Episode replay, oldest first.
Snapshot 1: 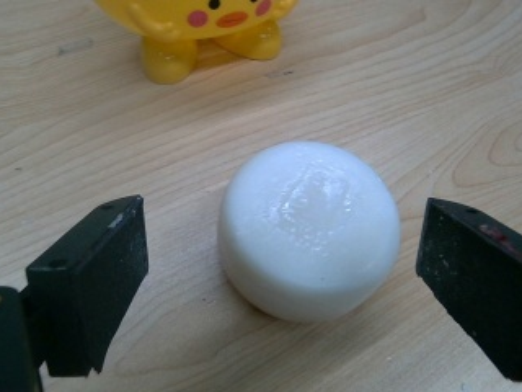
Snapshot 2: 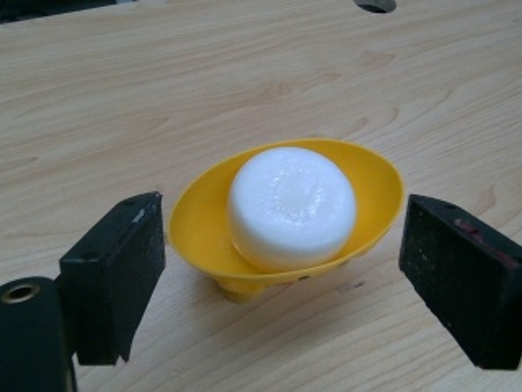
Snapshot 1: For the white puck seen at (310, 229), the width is 0.063 m.
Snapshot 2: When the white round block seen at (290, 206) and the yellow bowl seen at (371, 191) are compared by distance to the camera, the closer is the white round block.
